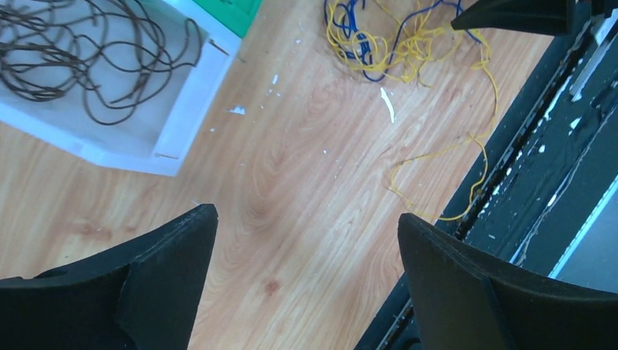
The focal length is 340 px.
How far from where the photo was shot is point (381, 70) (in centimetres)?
31.0

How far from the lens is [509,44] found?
0.324 m

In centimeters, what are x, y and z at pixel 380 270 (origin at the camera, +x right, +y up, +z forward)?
(7.3, -9.8, 35.1)

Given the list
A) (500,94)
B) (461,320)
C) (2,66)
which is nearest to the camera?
(461,320)

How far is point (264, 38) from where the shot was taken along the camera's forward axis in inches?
11.38

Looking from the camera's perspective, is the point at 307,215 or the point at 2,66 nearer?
the point at 2,66

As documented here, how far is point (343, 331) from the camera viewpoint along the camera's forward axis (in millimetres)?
358

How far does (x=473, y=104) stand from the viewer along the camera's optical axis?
0.330m

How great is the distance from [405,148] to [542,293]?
27.6 cm

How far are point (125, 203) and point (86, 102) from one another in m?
0.091

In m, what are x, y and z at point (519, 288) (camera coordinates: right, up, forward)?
(0.042, -0.023, 0.067)

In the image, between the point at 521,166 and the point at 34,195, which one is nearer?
the point at 34,195

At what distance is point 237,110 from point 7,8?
0.588ft

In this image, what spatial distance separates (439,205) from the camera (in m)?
0.346

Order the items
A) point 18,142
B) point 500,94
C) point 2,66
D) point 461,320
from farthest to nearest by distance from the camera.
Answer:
point 500,94, point 18,142, point 2,66, point 461,320

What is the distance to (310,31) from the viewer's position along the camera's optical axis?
0.963ft

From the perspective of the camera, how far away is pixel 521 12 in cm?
22.9

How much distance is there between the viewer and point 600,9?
0.209m

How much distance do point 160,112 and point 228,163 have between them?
2.78 inches

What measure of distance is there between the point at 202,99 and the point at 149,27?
72 mm

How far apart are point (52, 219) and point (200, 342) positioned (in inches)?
7.00

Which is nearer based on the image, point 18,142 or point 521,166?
point 18,142

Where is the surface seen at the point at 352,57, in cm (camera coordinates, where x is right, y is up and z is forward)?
(3.9, 10.4, 30.2)
